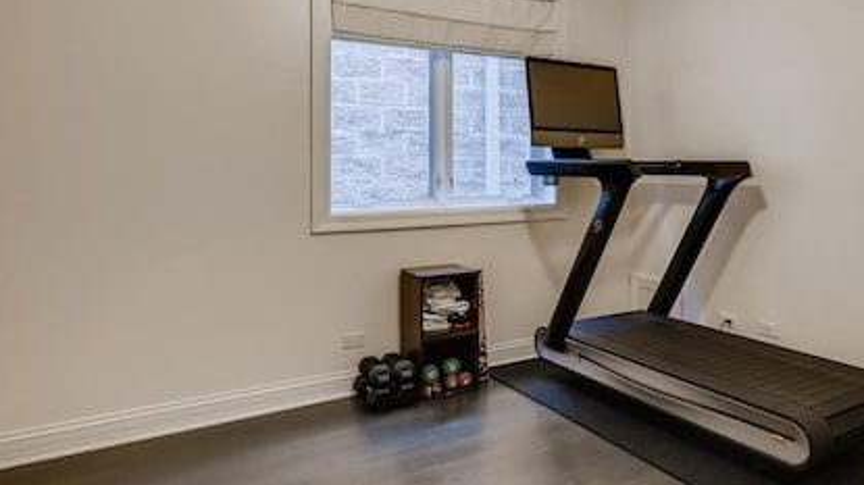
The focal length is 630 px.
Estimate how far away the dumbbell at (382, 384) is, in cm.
314.6
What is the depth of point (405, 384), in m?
3.221
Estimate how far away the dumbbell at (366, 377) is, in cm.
327.9
